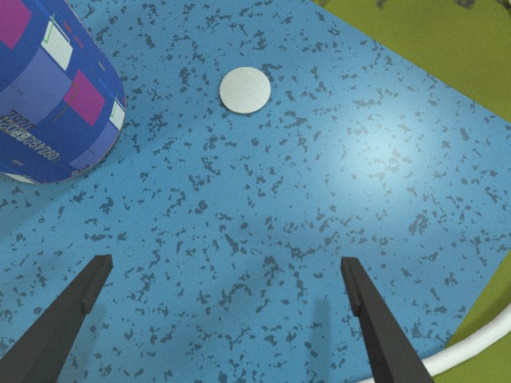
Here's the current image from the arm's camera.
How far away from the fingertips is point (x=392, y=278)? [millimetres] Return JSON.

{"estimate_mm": 67}

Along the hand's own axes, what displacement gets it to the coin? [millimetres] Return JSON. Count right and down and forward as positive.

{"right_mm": 5, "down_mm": -42, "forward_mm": 69}

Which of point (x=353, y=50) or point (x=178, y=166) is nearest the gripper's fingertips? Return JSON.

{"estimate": "point (x=178, y=166)"}

